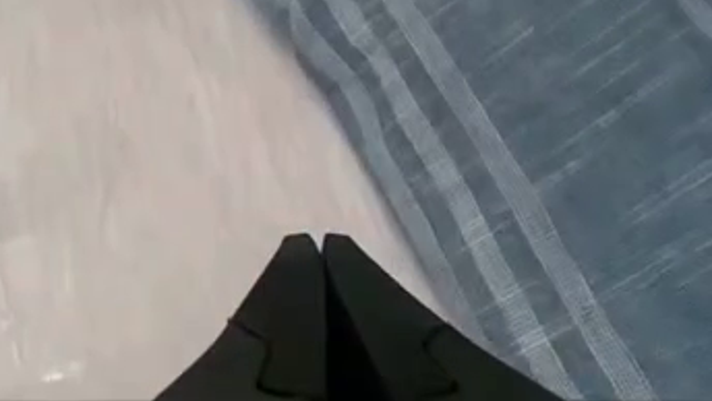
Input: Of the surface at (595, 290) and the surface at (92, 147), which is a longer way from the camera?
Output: surface at (92, 147)
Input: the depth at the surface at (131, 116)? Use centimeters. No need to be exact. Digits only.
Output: 26
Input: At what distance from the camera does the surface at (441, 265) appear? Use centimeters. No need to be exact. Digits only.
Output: 22
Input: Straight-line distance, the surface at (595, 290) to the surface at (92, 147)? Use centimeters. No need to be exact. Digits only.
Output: 19
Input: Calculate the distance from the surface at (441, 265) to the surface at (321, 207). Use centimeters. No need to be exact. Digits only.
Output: 4
